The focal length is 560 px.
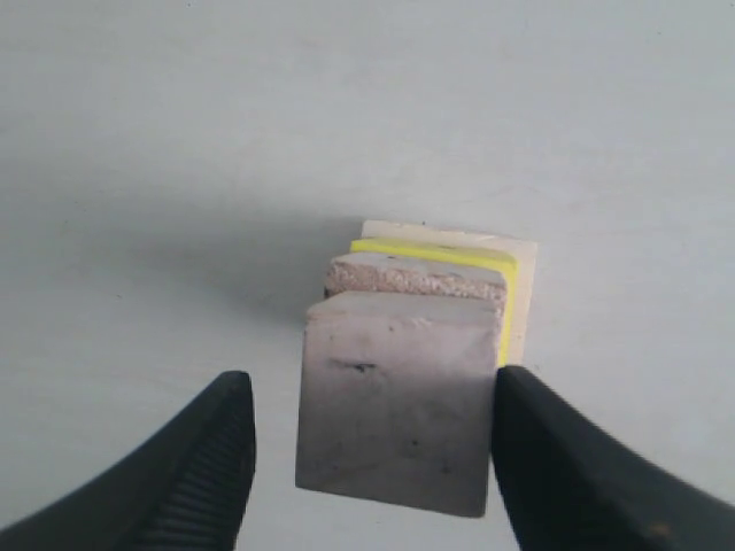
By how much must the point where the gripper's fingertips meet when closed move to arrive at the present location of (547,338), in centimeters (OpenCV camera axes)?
(10.3, 1.5, 20.8)

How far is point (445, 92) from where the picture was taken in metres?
0.335

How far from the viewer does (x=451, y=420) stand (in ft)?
0.364

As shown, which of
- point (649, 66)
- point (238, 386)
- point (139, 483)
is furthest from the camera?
point (649, 66)

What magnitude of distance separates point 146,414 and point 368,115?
0.253 m

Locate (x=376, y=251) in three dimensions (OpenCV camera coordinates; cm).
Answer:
(0.3, -0.1, 18.6)

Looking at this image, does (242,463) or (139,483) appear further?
(242,463)

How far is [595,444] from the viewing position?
0.083 meters

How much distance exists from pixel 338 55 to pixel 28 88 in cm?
22.7

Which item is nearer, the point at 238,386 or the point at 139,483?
the point at 139,483

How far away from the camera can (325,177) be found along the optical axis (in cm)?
35.4

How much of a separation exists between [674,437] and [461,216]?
0.170 m

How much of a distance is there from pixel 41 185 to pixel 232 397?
1.223 ft

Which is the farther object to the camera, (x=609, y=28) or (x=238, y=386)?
(x=609, y=28)

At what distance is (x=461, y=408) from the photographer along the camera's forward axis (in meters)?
0.110

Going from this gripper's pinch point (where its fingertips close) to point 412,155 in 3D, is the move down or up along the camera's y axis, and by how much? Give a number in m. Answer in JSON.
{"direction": "up", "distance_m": 0.093}

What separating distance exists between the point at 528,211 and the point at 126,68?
27.9 centimetres

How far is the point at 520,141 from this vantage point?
1.071 ft

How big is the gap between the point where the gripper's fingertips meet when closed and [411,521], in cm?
26.8

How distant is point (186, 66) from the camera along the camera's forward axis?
37.2cm

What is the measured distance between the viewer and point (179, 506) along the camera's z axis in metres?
0.075

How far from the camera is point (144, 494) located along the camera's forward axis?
72 mm

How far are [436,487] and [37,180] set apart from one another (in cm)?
39.4

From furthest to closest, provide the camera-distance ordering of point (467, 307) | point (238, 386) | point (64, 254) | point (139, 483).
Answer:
1. point (64, 254)
2. point (467, 307)
3. point (238, 386)
4. point (139, 483)

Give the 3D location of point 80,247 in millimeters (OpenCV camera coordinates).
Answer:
(-199, -5, 398)

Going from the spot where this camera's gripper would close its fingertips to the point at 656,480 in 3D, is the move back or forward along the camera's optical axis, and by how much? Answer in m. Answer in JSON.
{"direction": "back", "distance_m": 0.046}

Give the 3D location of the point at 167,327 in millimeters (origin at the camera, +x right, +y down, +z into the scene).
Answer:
(-135, 50, 386)
